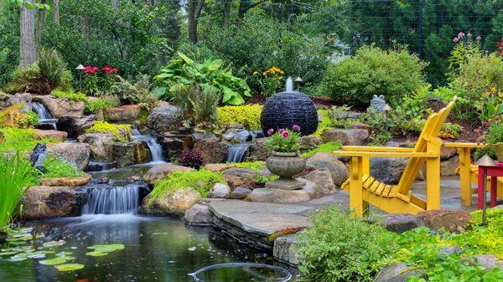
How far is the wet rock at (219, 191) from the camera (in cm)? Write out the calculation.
Edge pixels: (209, 192), (230, 192)
Physical size ≈ 27.8 cm
Apparent size = 230 - 209 = 21 px
Focal length ≈ 660 px
Depth = focal length × physical size / apparent size = 660 × 27.8 / 21 = 873.7 cm
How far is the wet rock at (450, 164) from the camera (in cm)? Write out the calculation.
Edge pixels: (454, 156), (454, 176)
Physical size ≈ 31.1 cm
Apparent size = 176 - 156 = 20 px
Depth = focal length × physical size / apparent size = 660 × 31.1 / 20 = 1026.3 cm
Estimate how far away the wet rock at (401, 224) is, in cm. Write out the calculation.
Edge pixels: (381, 223), (422, 223)
Physical size ≈ 33.9 cm
Apparent size = 422 - 381 = 41 px
Depth = focal length × physical size / apparent size = 660 × 33.9 / 41 = 545.7 cm
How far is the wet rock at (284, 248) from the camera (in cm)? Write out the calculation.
Edge pixels: (291, 234), (291, 266)
Physical size ≈ 29.5 cm
Apparent size = 266 - 234 = 32 px
Depth = focal length × physical size / apparent size = 660 × 29.5 / 32 = 608.4 cm
